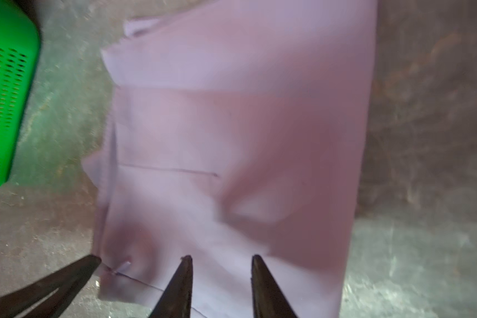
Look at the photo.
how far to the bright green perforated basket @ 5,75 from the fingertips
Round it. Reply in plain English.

38cm, roughly.

